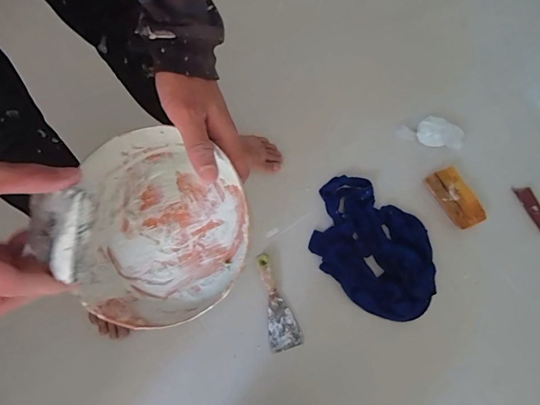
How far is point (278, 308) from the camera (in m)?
0.801
